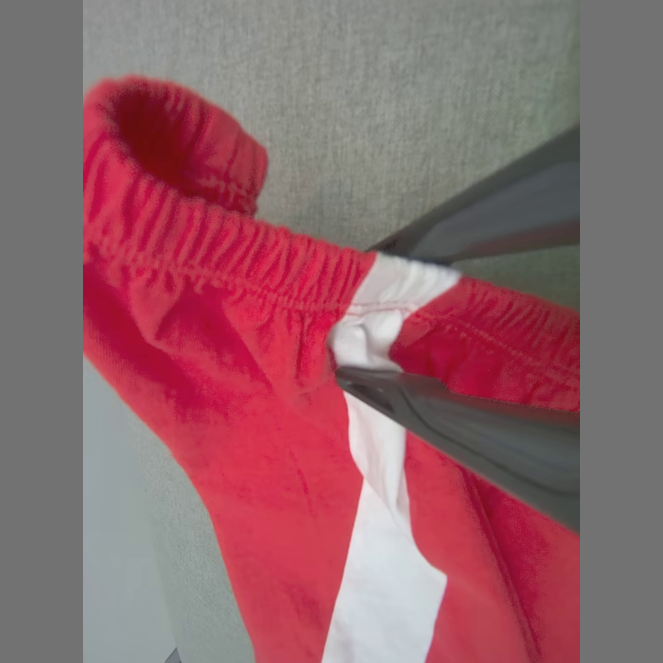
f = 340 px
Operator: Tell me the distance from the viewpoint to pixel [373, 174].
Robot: 12.0 cm
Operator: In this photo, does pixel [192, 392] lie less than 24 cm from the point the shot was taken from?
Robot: yes
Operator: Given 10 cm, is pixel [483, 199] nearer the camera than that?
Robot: yes
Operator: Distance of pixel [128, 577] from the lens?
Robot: 66.0 cm
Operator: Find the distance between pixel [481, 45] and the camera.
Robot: 9.7 cm
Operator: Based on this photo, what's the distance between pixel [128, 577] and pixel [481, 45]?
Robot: 92.4 cm
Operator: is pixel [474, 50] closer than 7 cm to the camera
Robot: no
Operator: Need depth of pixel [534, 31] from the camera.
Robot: 9.1 cm
